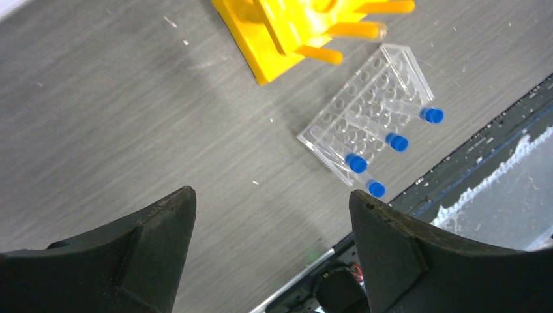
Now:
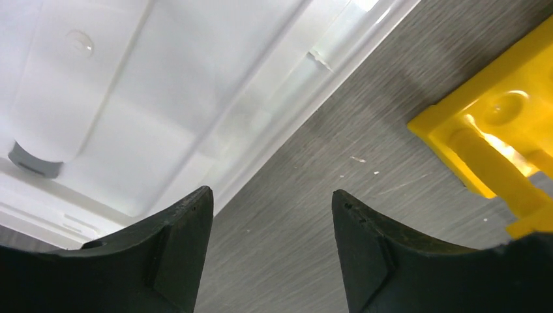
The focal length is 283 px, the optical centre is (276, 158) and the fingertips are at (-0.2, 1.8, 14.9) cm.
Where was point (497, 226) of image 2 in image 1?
[280, 129]
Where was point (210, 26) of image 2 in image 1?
out of view
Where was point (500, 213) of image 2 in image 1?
[281, 114]
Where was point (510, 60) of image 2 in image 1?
out of view
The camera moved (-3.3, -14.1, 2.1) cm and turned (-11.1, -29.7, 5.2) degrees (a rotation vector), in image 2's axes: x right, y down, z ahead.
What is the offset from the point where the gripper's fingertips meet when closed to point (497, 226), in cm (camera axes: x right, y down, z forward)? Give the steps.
Match in image 1: (280, 129)
Lens distortion: small
Corrected for the turn = (280, 129) rotated by (11.1, 29.7, -5.2) degrees = (441, 53)
Disparity in y = 53 - 226 = -173 px
Pixels from centre = 53 - 158 = -105 px
Depth = (focal length · move down - pixels from centre · move ahead) / disparity = (283 · (-14.1) - (-105) · 2.1) / (-173) = (-3990.3 - (-220.5)) / (-173) = -3769.8 / (-173) = 21.8 cm
Right of the camera ≈ 17.3 cm
Down from the camera ≈ 5.3 cm
From the fingertips = (right, down, depth) - fingertips = (17.3, 5.3, 21.8) - (-0.2, 1.8, 14.9) = (17.5, 3.5, 6.9) cm
Would the fingertips close on that exact spot? no
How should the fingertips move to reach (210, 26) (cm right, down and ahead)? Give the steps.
Match in image 1: out of view, so can't triangulate
Estimated depth ≈ 13.3 cm
Right of the camera = (x - centre x) · depth / focal length = (210 - 276) · 13.3 / 283 = -3.1 cm
Down from the camera = (y - centre y) · depth / focal length = (26 - 158) · 13.3 / 283 = -6.2 cm
From the fingertips = (right, down, depth) - fingertips = (-3.1, -6.2, 13.3) - (-0.2, 1.8, 14.9) = (-2.9, -8.0, -1.6) cm
Would the fingertips close on that exact spot? no
